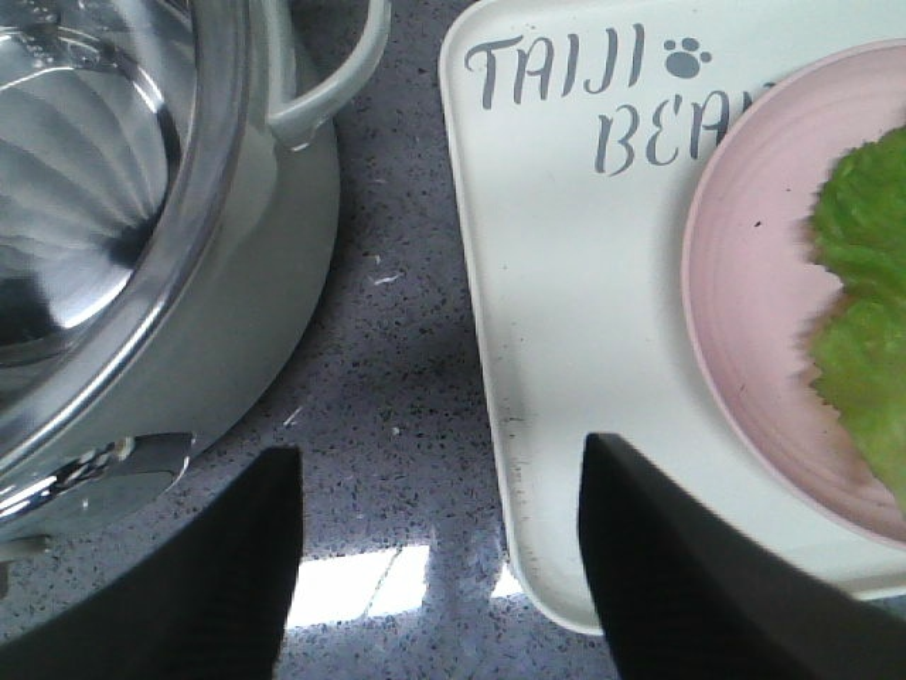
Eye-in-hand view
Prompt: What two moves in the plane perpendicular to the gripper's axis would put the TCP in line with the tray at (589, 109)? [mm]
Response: Right 71 mm and up 40 mm

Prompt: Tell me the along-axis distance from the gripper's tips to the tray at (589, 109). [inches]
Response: 8.7 in

